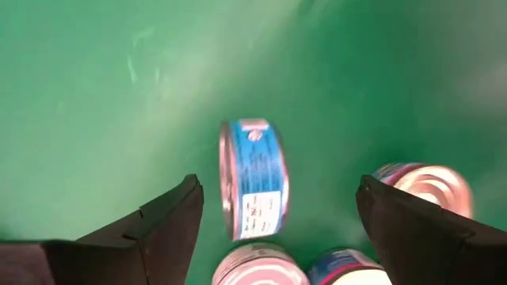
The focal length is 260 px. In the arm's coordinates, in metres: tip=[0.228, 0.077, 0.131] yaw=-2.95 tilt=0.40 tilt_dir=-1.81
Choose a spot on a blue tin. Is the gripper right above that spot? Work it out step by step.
Blue tin: at (253, 178)
Going straight down, the gripper lands at: (262, 179)
Gap right in the image: about -0.005 m
Gap up in the image: about 0.001 m
Image right, in the arm's axes = (cos(yaw), sin(yaw)) = (cos(-2.95), sin(-2.95)) = (-0.982, -0.190)
Image up, in the arm's axes = (-sin(yaw), cos(yaw)) = (0.190, -0.982)
Move = gap right * image right + gap up * image up = -0.005 * (-0.982, -0.190) + 0.001 * (0.190, -0.982) = (0.005, 0.000) m
Goal = tip + move = (0.228, 0.077) + (0.005, 0.000) = (0.233, 0.077) m
Length of the move = sqrt(0.005^2 + 0.000^2) = 0.005 m
Lined up (within 0.02 m)? 0.005 < 0.02, so yes
